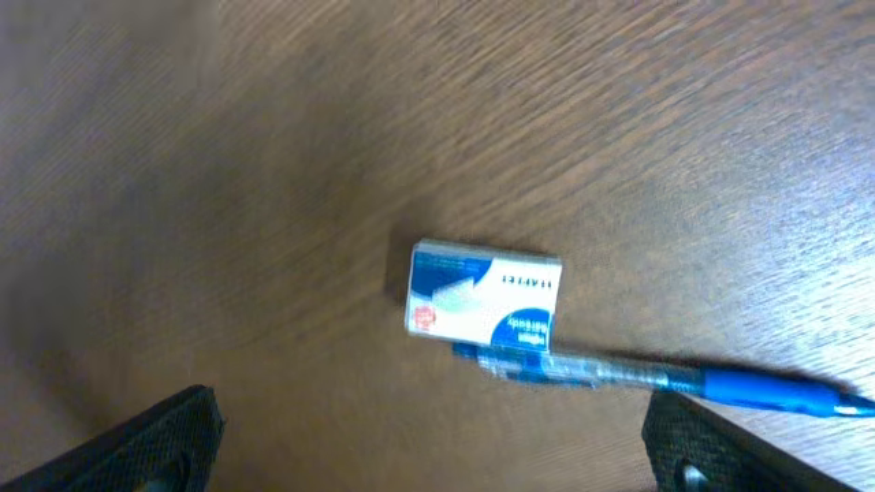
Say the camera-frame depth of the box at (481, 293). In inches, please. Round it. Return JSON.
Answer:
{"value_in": 6}
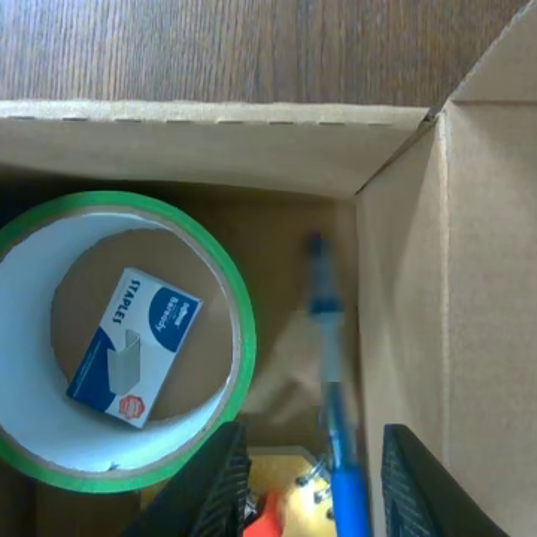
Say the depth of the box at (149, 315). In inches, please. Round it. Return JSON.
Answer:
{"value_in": 7}
